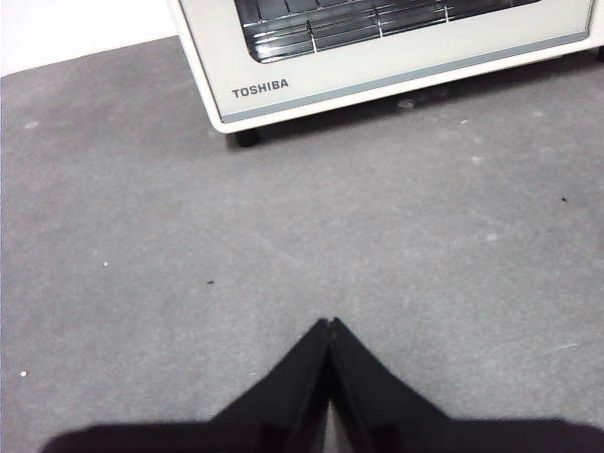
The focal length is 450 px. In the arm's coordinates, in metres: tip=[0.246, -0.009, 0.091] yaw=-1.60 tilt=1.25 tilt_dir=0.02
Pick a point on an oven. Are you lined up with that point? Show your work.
Oven: pixel (401, 50)
Going straight down, the gripper lands: below the picture
Offset right in the picture ~ 0.053 m
Offset up in the picture ~ 0.282 m
Picture right, in the arm's axes = (cos(yaw), sin(yaw)) = (cos(-1.60), sin(-1.60)) = (-0.029, -1.000)
Picture up, in the arm's axes = (-sin(yaw), cos(yaw)) = (1.000, -0.029)
Move = offset right * picture right + offset up * picture up = 0.053 * (-0.029, -1.000) + 0.282 * (1.000, -0.029) = (0.280, -0.061) m
Target = tip + move = (0.246, -0.009) + (0.280, -0.061) = (0.526, -0.070) m
Length of the move = sqrt(0.280**2 + (-0.061)**2) = 0.287 m
Lined up (within 0.02 m)? 0.287 >= 0.02, so no
